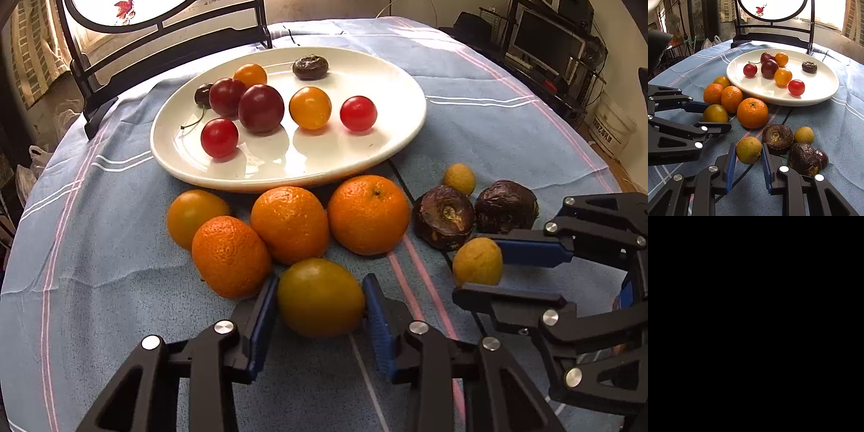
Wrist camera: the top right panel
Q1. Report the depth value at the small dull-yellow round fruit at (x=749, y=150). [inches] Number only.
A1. 4.1

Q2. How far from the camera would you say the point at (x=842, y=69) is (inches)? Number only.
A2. 13.3

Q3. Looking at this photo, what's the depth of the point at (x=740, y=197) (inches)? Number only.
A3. 4.0

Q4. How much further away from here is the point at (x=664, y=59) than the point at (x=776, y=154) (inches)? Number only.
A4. 96.8

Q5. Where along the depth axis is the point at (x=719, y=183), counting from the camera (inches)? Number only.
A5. 2.4

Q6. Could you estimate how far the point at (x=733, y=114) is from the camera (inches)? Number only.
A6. 7.5

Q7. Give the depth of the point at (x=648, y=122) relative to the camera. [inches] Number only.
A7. 3.0

